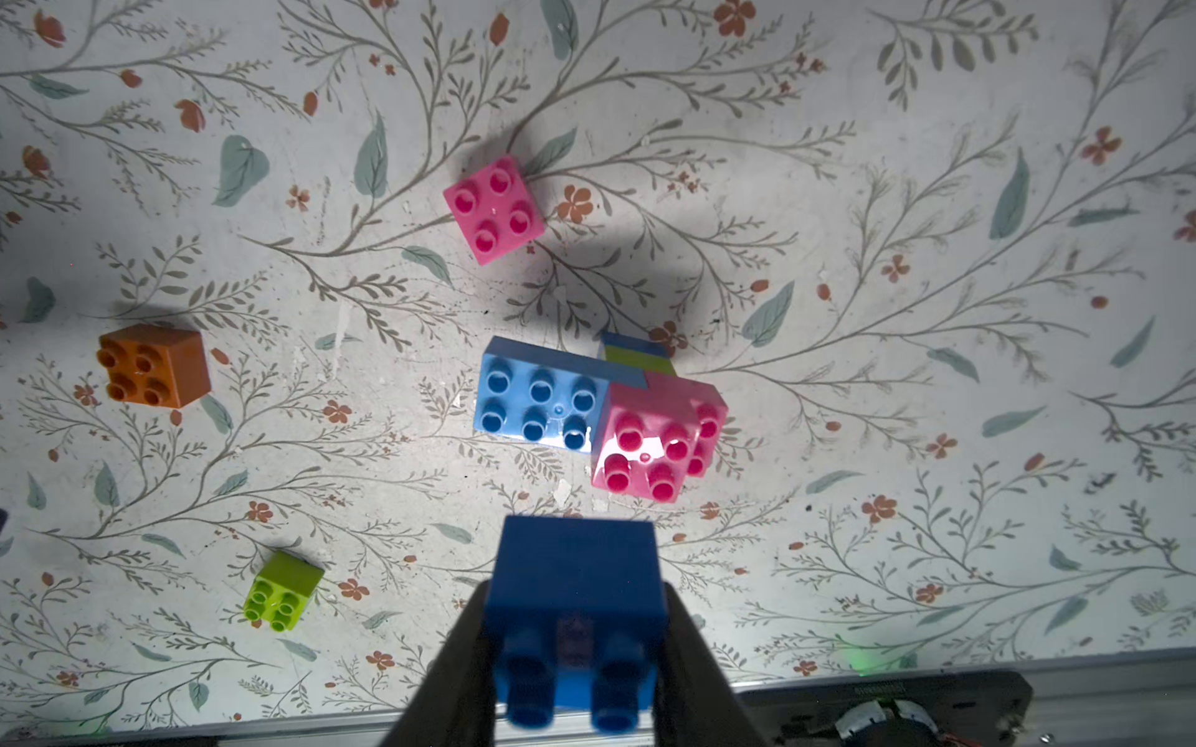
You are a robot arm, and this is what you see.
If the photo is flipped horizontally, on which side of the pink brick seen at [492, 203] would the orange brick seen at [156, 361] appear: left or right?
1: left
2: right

2

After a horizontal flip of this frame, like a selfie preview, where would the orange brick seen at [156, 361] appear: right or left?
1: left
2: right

2

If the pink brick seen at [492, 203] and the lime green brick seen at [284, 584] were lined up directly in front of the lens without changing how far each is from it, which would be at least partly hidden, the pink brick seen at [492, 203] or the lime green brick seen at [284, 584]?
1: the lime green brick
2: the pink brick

1

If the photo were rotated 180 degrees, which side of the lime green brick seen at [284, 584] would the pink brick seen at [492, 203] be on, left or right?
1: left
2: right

1

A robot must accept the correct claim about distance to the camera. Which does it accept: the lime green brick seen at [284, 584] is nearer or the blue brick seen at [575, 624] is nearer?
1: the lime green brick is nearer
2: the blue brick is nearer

2

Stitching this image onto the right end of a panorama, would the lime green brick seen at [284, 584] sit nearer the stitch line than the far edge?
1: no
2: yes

2

